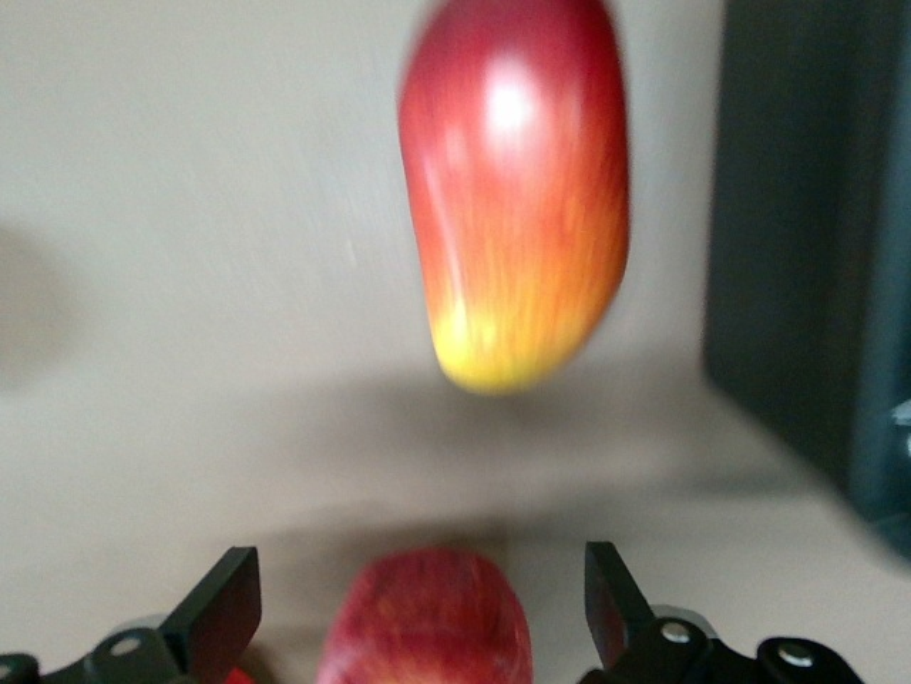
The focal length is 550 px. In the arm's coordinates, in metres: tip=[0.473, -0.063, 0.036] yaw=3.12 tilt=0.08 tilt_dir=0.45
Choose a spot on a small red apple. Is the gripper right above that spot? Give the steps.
Small red apple: pixel (424, 633)
Going straight down, the gripper lands at: (439, 503)
Gap right in the picture ≈ 0.002 m
Gap up in the picture ≈ -0.013 m
Picture right, in the arm's axes = (cos(yaw), sin(yaw)) = (cos(3.12), sin(3.12)) = (-1.000, 0.022)
Picture up, in the arm's axes = (-sin(yaw), cos(yaw)) = (-0.022, -1.000)
Move = gap right · picture right + gap up · picture up = 0.002 · (-1.000, 0.022) + (-0.013) · (-0.022, -1.000) = (-0.002, 0.013) m
Target = tip + move = (0.473, -0.063) + (-0.002, 0.013) = (0.471, -0.050) m
Length of the move = √((-0.002)² + 0.013²) = 0.013 m
Lined up (within 0.02 m)? 0.013 < 0.02, so yes
